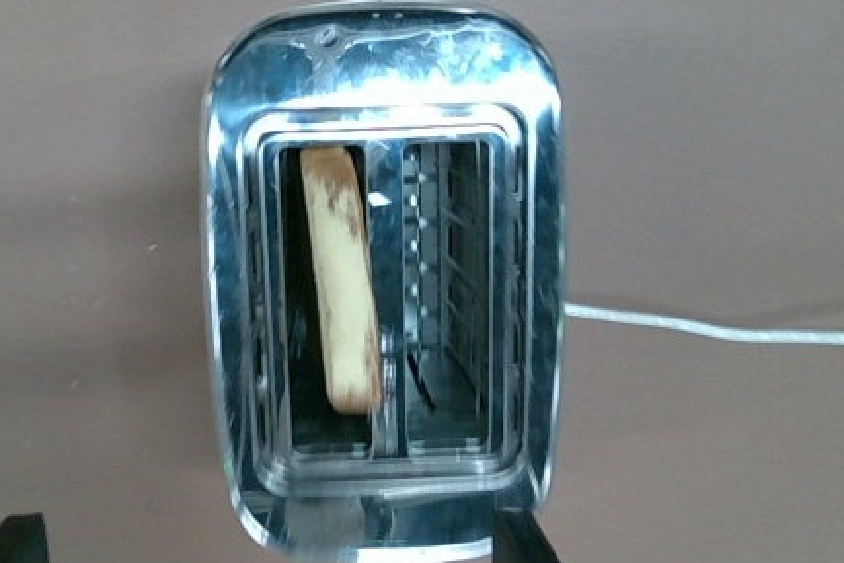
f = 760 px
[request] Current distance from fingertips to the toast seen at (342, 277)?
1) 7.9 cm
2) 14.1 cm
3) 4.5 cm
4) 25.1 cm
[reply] 2)
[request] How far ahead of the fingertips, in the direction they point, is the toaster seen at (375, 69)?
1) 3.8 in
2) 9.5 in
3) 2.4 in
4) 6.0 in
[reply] 4)
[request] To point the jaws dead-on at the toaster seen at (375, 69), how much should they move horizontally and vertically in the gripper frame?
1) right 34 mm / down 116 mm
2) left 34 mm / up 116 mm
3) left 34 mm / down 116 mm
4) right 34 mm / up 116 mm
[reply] 4)
